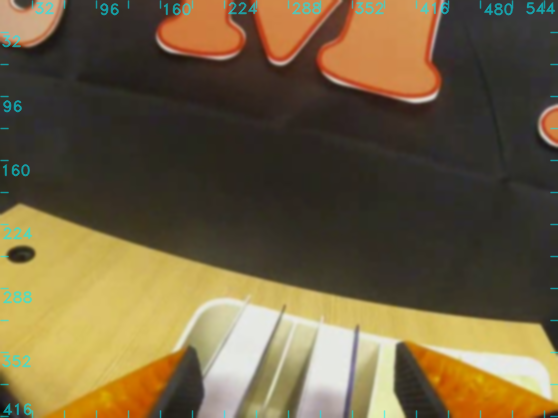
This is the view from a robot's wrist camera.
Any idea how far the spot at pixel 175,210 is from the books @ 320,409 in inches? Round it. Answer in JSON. {"result_in": 18}
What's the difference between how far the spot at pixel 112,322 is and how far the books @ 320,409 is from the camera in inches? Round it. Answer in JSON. {"result_in": 11}
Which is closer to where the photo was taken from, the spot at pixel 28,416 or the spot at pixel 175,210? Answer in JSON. {"result": "spot at pixel 28,416"}
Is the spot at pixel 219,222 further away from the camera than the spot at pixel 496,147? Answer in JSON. {"result": true}
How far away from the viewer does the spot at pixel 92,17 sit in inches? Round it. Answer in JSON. {"result_in": 17}
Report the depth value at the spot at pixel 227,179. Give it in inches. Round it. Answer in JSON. {"result_in": 21}
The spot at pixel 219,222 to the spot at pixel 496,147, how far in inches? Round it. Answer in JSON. {"result_in": 16}
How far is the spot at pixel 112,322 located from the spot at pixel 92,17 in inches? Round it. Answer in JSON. {"result_in": 19}
